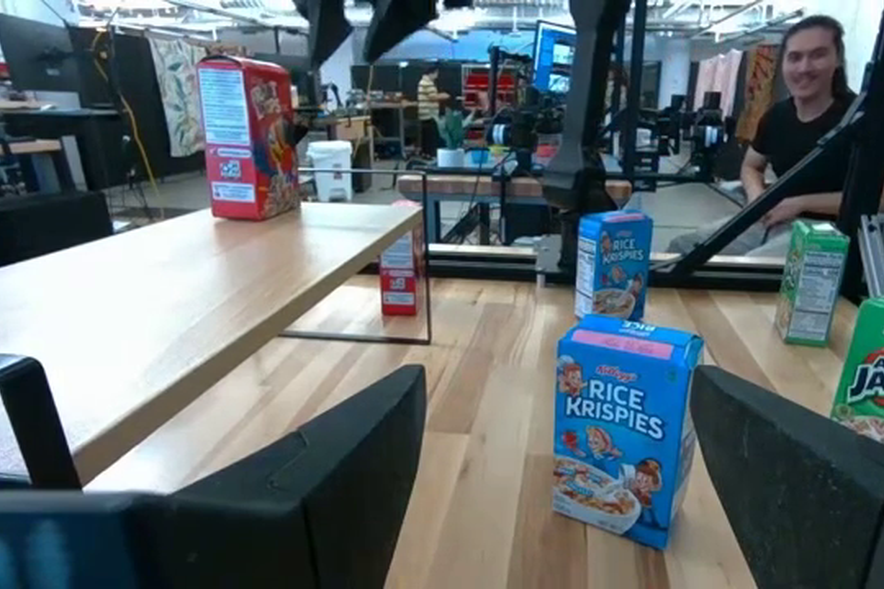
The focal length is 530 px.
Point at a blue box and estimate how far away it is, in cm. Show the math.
Pixel: (629, 429)
Endpoints: (554, 421), (684, 440)
Size in pixels = sqrt((684 - 554)^2 + (440 - 421)^2) = 131 px
Real size ≈ 7.4 cm
Depth = focal length * real size / size in pixels = 530 * 7.4 / 131 = 29.9 cm
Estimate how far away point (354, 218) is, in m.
0.470
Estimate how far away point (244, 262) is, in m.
0.341
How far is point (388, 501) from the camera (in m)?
0.085
